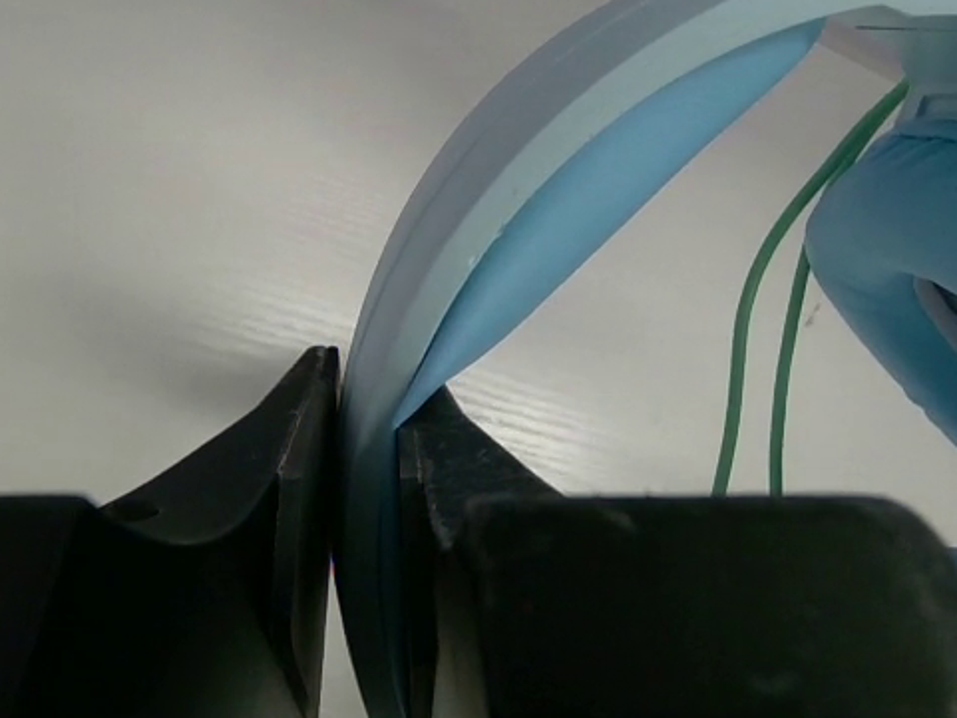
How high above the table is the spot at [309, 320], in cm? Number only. 0.0
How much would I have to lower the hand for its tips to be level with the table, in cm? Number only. 17.2
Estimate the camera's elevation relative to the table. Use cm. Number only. 31.3
